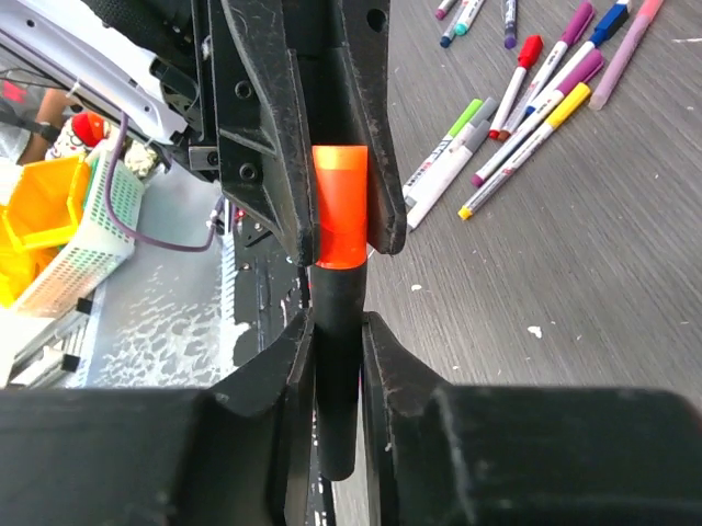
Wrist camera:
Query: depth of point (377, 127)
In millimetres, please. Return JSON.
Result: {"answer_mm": 128}
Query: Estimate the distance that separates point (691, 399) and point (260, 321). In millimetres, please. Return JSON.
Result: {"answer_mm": 375}
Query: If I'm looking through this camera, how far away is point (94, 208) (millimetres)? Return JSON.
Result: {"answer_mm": 713}
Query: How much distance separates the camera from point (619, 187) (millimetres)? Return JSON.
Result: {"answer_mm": 298}
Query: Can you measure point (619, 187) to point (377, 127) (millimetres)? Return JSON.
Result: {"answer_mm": 249}
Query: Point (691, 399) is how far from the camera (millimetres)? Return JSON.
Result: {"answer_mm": 230}
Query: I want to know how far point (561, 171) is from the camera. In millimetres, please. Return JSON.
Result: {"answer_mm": 331}
